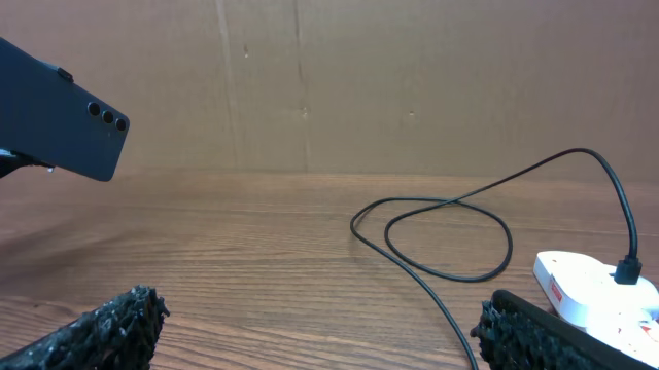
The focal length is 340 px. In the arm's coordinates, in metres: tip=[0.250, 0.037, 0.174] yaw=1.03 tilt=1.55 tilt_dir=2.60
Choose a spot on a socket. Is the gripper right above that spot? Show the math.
Socket: pixel (592, 288)
Spot straight below the gripper: below the picture
Offset right in the picture ≈ 0.218 m
Offset up in the picture ≈ 0.144 m
Picture right, in the arm's axes = (cos(yaw), sin(yaw)) = (cos(1.03), sin(1.03)) = (0.515, 0.857)
Picture up, in the arm's axes = (-sin(yaw), cos(yaw)) = (-0.857, 0.515)
Move = offset right · picture right + offset up · picture up = 0.218 · (0.515, 0.857) + 0.144 · (-0.857, 0.515) = (-0.011, 0.261) m
New position = tip + move = (0.250, 0.037) + (-0.011, 0.261) = (0.239, 0.298) m
Distance to move = √((-0.011)² + 0.261²) = 0.261 m
Lined up (within 0.02 m)? 0.261 ≥ 0.02, so no
